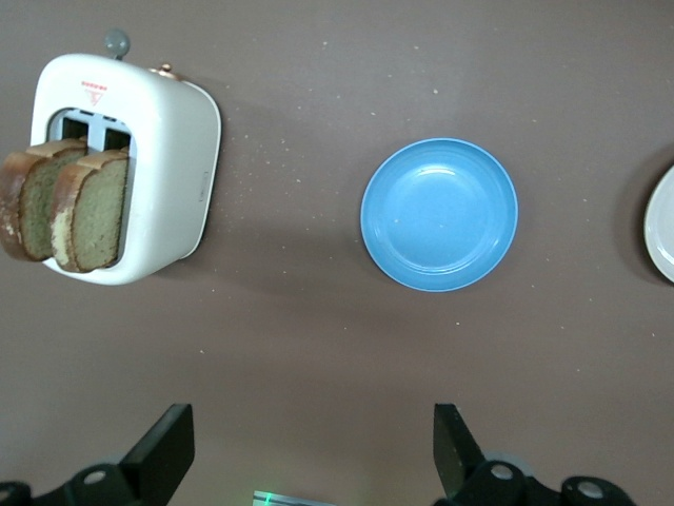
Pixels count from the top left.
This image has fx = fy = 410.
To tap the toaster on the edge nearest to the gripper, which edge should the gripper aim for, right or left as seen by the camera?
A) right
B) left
A) right
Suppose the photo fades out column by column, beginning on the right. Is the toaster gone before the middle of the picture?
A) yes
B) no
B) no
